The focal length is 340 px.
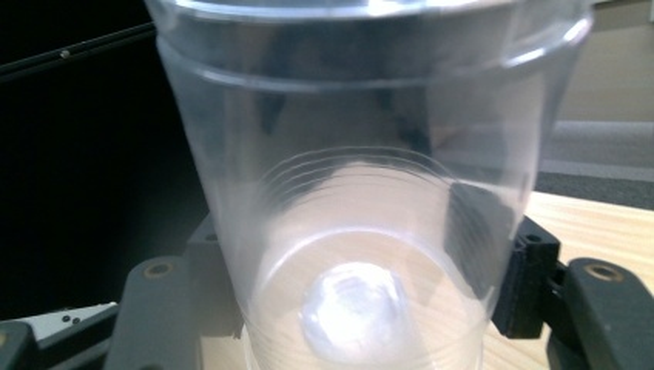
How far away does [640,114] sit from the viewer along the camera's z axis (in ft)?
4.179

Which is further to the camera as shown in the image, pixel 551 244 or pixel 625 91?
pixel 625 91

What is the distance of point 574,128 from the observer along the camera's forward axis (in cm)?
148.0

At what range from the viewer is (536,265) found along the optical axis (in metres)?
0.074

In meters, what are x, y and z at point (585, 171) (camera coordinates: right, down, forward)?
(1.213, -0.066, 1.550)

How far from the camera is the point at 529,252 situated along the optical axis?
73 mm

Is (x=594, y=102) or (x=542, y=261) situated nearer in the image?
(x=542, y=261)

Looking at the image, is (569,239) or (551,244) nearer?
(551,244)

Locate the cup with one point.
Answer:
[363, 191]

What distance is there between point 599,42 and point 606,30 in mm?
45

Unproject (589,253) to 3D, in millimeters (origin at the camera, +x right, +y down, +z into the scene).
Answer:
(270, 69, 339)

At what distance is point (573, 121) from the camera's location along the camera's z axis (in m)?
1.466

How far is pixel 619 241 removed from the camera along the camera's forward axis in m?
0.341

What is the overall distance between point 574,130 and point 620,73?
29.6 centimetres

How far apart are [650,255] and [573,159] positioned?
1535 millimetres

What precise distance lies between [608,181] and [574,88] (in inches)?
18.12

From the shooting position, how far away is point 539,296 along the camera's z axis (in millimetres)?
76

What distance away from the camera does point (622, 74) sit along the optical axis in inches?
49.03
